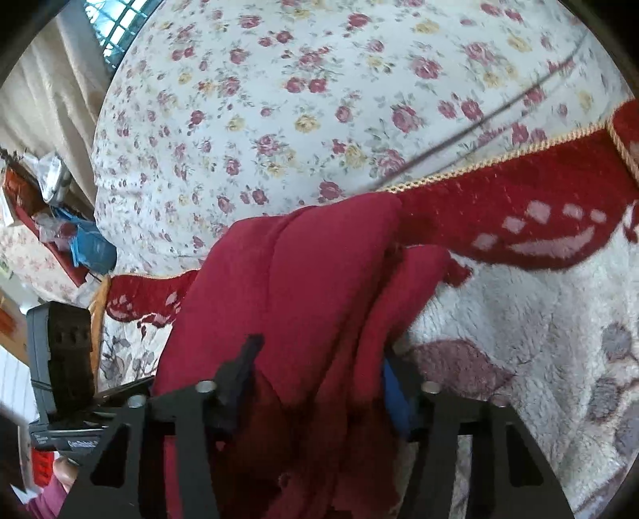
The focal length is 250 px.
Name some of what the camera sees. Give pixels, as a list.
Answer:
- thin cable (467,131)
- beige curtain (40,100)
- cluttered shelf (60,224)

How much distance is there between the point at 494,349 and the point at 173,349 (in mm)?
208

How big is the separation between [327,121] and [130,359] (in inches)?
23.77

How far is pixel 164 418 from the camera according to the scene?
61 millimetres

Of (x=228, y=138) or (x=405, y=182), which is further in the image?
(x=228, y=138)

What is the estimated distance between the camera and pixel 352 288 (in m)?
0.111

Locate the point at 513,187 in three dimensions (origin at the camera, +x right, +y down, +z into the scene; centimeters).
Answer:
(16.9, -7.4, 14.9)

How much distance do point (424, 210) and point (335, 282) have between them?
136 millimetres

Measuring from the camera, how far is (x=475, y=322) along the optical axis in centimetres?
11.1

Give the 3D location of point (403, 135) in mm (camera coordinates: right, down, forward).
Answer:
(84, -134, 198)

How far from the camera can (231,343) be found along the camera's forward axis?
0.129 metres

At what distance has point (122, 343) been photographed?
0.447 meters

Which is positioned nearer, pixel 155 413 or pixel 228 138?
pixel 155 413

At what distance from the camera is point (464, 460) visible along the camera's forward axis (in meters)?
0.070

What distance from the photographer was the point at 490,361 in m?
0.094

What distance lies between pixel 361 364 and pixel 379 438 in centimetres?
3.7

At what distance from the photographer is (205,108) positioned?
0.267 meters

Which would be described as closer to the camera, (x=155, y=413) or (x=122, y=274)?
(x=155, y=413)
